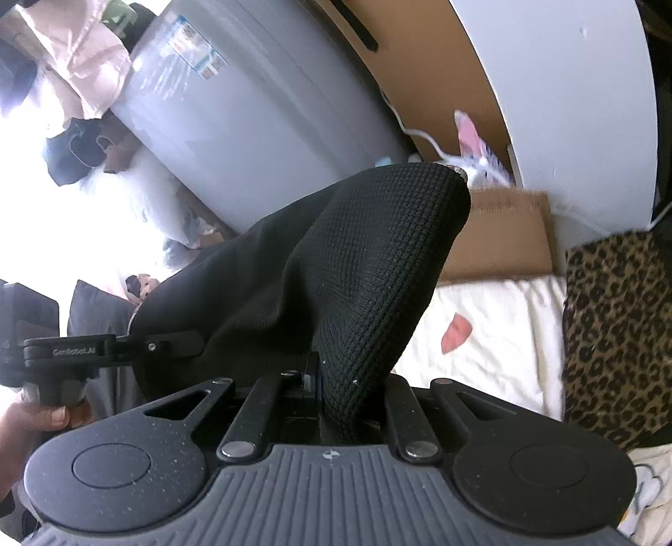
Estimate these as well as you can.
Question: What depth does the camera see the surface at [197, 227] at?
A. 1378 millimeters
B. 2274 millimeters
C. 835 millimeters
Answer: C. 835 millimeters

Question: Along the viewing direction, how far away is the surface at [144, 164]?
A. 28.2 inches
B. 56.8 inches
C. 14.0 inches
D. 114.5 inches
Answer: A. 28.2 inches

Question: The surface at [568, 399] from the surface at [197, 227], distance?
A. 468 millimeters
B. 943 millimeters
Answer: B. 943 millimeters

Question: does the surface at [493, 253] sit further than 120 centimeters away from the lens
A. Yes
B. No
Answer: B. No

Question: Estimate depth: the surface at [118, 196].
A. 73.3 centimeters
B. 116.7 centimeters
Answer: A. 73.3 centimeters

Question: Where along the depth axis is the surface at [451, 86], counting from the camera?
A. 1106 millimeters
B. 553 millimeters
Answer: B. 553 millimeters

